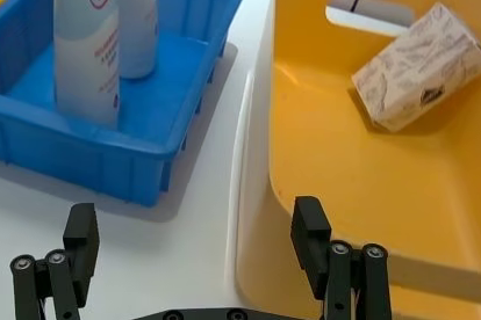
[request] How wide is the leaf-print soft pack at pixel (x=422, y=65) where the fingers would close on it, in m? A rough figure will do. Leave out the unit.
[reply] 0.07
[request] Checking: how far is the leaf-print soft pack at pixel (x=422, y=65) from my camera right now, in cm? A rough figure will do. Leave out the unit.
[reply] 38
